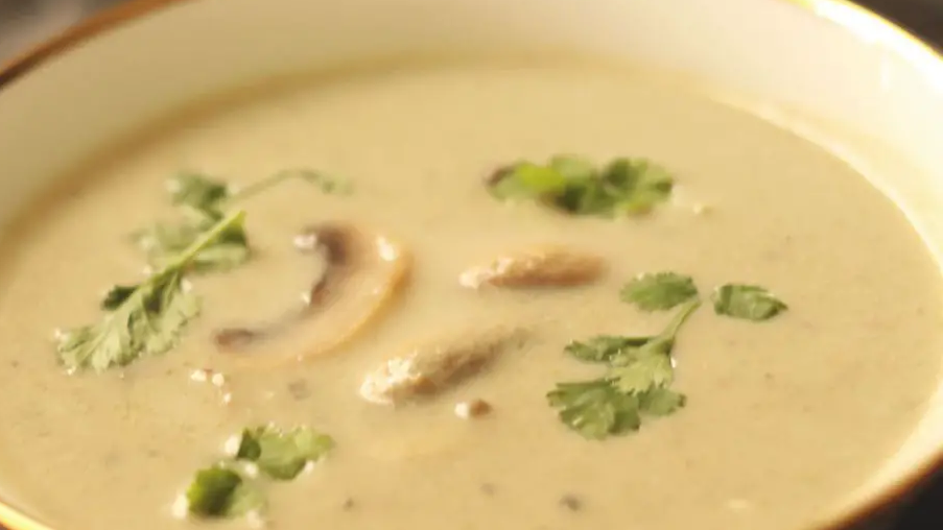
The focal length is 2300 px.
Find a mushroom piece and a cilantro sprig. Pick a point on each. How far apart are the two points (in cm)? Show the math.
Mushroom piece: pixel (327, 299), depth ≈ 32.4 cm
Cilantro sprig: pixel (644, 357), depth ≈ 30.6 cm
Gap in the image plane ≈ 4.3 cm
Depth gap = 32.4 - 30.6 = 1.8 cm
Straight-line distance = sqrt(gap in the image plane^2 + depth gap^2) = sqrt(4.3^2 + 1.8^2) = 4.7 cm
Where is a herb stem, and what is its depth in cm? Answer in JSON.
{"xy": [281, 178], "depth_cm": 35.8}
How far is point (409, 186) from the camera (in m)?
0.353
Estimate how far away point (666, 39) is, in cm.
37.2
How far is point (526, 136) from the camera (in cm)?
36.4
